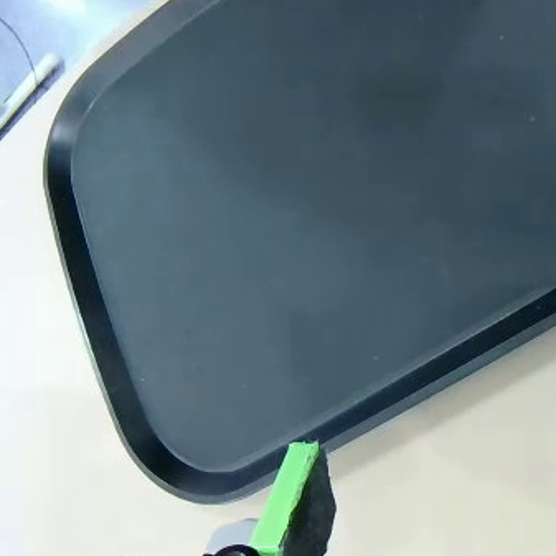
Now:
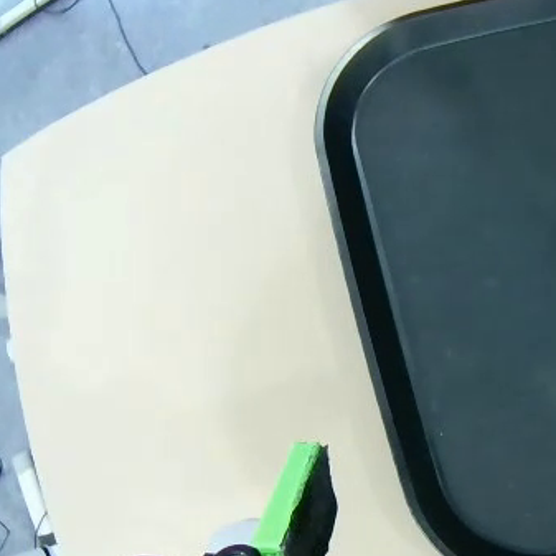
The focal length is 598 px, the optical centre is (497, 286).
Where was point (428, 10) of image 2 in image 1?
[102, 54]
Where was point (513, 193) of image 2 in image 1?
[165, 168]
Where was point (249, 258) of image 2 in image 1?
[32, 277]
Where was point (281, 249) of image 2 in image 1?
[46, 265]
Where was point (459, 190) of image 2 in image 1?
[132, 180]
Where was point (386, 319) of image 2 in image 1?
[97, 293]
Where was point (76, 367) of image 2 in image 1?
out of view
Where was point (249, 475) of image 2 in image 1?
[54, 437]
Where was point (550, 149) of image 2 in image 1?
[187, 122]
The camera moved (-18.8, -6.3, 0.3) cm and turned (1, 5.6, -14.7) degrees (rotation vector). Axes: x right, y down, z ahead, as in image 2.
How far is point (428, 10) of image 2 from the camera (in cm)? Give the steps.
Match in image 1: (102, 54)
Lens distortion: too large to triangulate
Depth by eye ≈ 26.0 cm
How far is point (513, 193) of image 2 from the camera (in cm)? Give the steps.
Match in image 1: (165, 168)
Lens distortion: too large to triangulate
Depth by eye ≈ 25.9 cm
